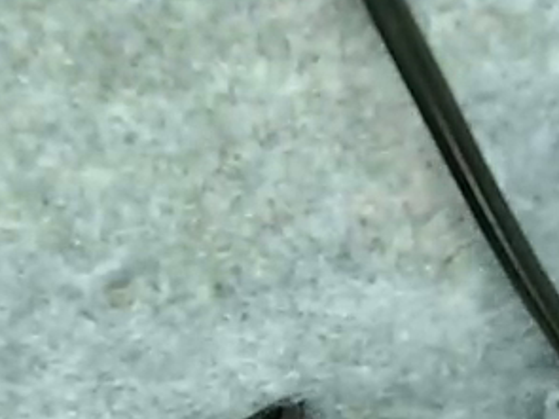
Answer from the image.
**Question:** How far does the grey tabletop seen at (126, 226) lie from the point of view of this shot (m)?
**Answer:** Looks like 0.113 m.

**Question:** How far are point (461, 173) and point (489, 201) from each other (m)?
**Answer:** Around 0.005 m, point to point.

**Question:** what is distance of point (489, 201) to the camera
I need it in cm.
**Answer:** The depth is 10.5 cm.

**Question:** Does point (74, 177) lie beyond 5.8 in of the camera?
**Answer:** no

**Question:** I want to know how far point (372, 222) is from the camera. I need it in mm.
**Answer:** Its depth is about 110 mm.

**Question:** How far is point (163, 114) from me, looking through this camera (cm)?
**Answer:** The camera is 10.8 cm from point (163, 114).

